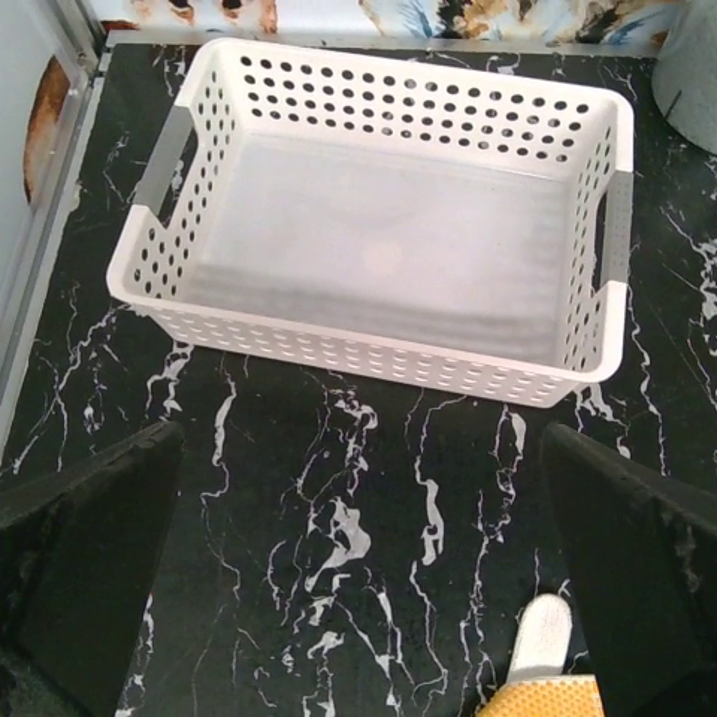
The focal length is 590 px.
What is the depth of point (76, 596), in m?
0.097
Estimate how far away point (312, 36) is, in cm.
54.2
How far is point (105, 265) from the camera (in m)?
0.441
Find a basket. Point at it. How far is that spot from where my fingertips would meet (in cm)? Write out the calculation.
Where the fingertips would meet: pixel (360, 437), depth: about 14.9 cm
Basket: pixel (410, 223), depth: about 44.3 cm
Forward = object depth - fingertip depth = 44.3 - 14.9 = 29.4 cm
Right of the fingertips: about 3.6 cm
Down from the fingertips: about -12.5 cm
Total distance = sqrt(forward^2 + right^2 + down^2) = sqrt(29.4^2 + 3.6^2 + (-12.5)^2) = 32.1 cm
